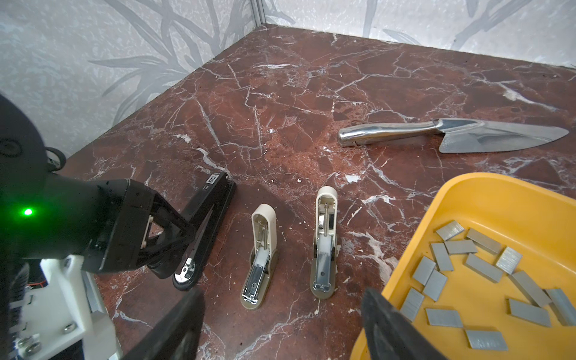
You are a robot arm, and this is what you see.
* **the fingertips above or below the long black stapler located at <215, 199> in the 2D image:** below
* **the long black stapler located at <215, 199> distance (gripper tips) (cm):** 21
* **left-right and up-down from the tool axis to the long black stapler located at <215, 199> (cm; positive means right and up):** -9, -6
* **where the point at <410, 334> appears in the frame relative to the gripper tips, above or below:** below
